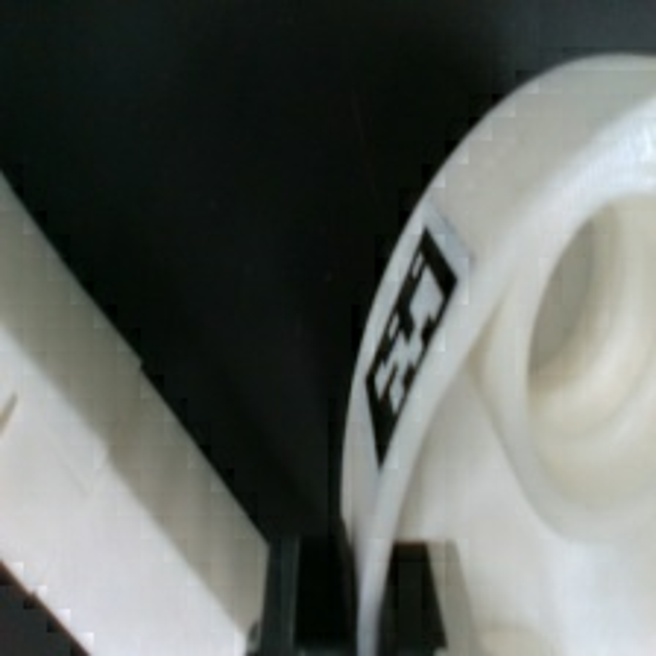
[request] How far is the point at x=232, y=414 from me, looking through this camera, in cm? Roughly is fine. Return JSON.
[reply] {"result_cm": 12}
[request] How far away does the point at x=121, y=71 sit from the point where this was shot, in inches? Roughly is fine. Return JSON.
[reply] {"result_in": 4}
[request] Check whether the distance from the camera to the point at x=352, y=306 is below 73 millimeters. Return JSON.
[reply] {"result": false}
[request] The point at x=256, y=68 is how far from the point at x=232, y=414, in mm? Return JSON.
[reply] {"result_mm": 48}
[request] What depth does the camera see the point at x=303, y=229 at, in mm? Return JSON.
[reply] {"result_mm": 114}
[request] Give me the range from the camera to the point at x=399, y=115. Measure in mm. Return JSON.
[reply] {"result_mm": 114}
